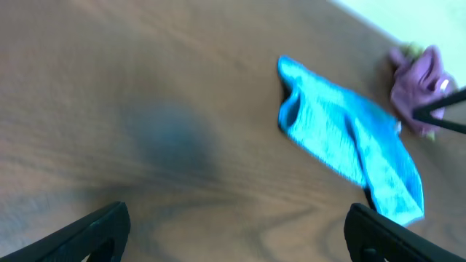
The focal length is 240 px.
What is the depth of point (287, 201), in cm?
28.1
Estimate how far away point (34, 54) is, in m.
0.21
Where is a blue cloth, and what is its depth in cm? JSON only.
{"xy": [342, 127], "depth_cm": 36.1}
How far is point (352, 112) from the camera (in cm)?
37.5
